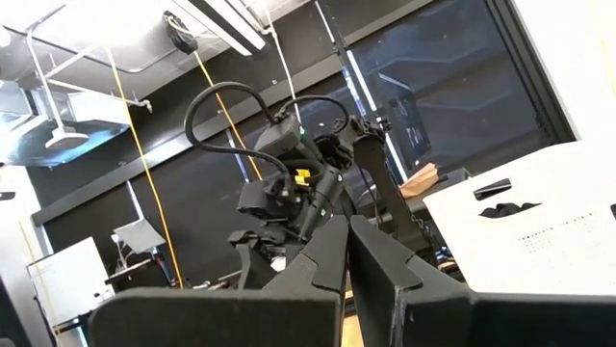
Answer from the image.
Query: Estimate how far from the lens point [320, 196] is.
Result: 0.39 meters
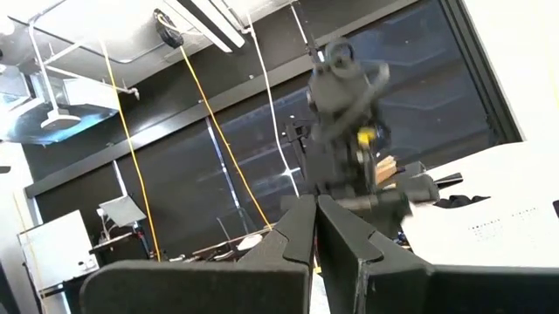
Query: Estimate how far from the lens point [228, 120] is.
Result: 3.20 meters
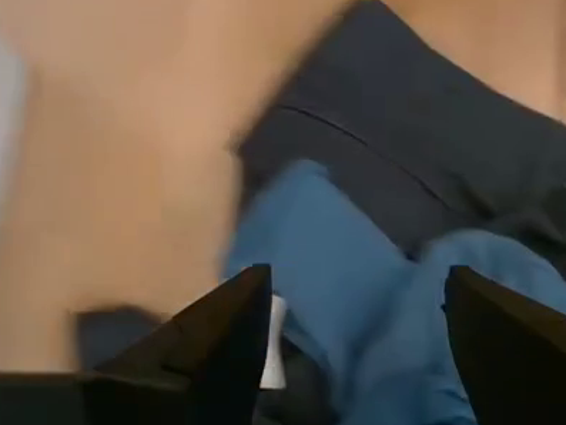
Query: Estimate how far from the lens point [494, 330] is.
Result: 0.08 meters
